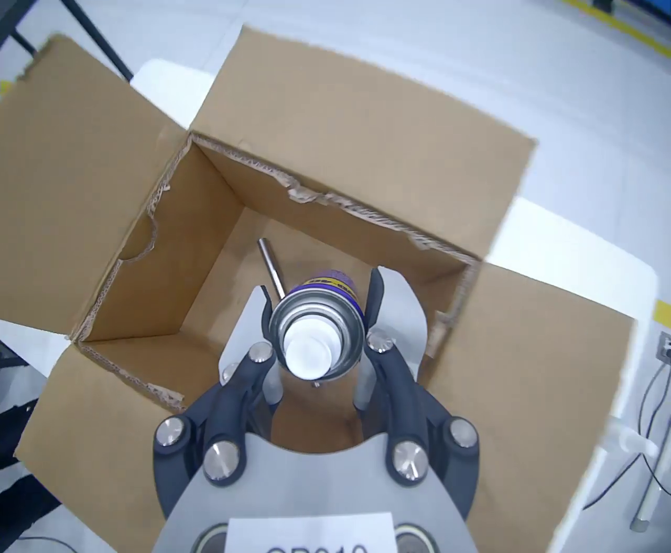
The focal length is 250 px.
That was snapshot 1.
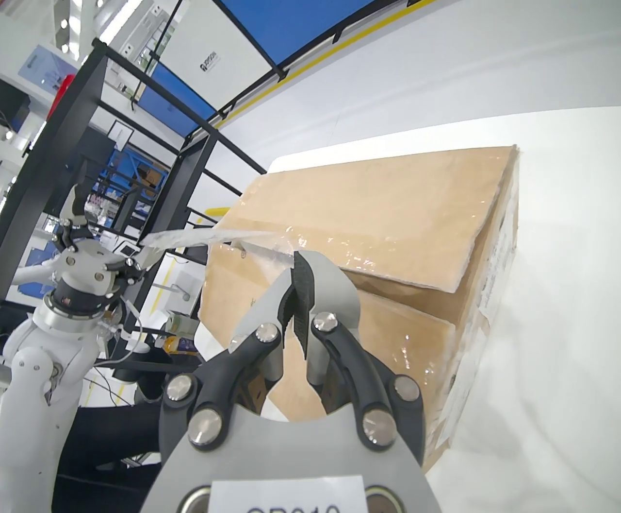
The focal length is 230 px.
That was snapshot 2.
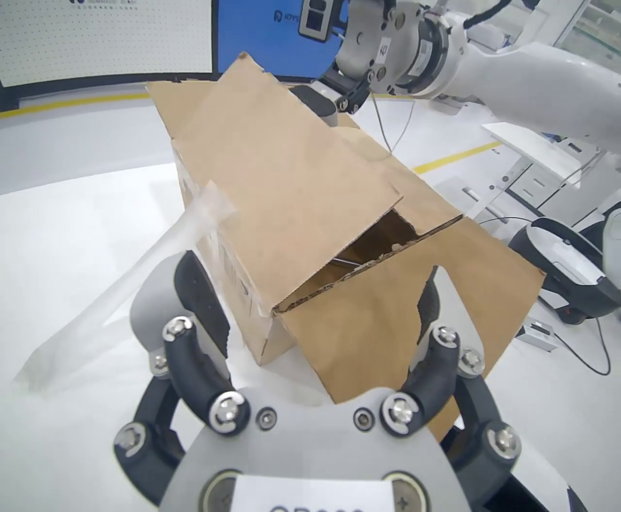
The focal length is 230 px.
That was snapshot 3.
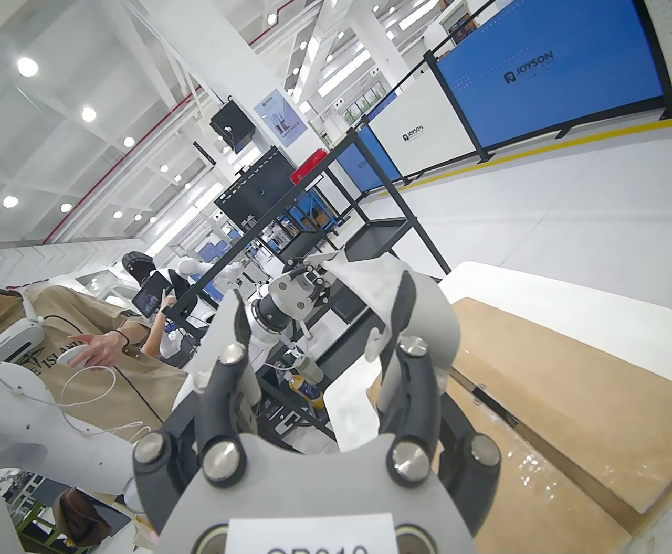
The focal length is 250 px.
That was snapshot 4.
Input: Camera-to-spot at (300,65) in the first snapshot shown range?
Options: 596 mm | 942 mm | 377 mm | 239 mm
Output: 239 mm
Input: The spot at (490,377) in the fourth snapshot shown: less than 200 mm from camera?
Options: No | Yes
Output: No
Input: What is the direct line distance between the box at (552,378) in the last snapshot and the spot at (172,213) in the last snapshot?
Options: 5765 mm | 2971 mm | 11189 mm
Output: 5765 mm
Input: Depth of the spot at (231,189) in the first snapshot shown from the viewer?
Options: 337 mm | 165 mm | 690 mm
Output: 337 mm
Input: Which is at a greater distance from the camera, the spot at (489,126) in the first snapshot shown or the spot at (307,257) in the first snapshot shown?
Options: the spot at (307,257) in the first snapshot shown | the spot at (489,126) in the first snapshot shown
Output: the spot at (307,257) in the first snapshot shown
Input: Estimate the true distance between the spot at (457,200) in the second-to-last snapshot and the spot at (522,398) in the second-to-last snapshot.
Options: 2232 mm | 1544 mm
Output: 1544 mm
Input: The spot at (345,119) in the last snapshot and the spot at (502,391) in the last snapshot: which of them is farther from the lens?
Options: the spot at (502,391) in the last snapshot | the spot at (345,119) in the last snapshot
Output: the spot at (345,119) in the last snapshot
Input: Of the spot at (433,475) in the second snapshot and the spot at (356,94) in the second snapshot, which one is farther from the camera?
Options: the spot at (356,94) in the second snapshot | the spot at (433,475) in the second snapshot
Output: the spot at (356,94) in the second snapshot
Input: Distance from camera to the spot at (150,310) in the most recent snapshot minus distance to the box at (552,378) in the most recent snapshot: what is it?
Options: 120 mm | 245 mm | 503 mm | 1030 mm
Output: 1030 mm
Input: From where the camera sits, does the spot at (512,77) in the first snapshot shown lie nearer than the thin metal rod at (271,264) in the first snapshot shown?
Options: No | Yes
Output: No
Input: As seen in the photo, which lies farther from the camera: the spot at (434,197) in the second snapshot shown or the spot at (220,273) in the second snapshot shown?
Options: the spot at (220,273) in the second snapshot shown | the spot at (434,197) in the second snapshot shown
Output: the spot at (220,273) in the second snapshot shown
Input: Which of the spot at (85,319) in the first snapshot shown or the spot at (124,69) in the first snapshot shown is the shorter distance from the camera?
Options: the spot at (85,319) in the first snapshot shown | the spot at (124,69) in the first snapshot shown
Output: the spot at (85,319) in the first snapshot shown
